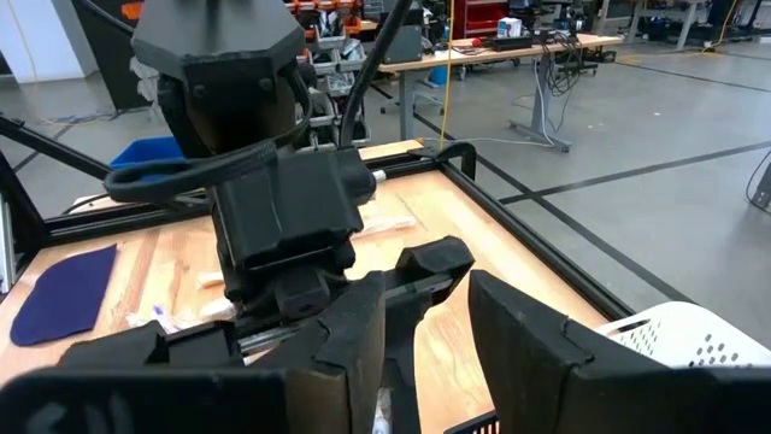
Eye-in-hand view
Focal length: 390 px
For the fingers to point straight at the white basket at (678, 333), how much horizontal and vertical travel is needed?
A. left: 25.8 cm, then down: 16.8 cm
B. right: 25.8 cm, then down: 16.8 cm
C. left: 25.8 cm, then up: 16.8 cm
D. right: 25.8 cm, then up: 16.8 cm
B
Along the approach axis only, how far from the fingertips to the white basket at (678, 333)?
A. 35.9 cm
B. 19.9 cm
B
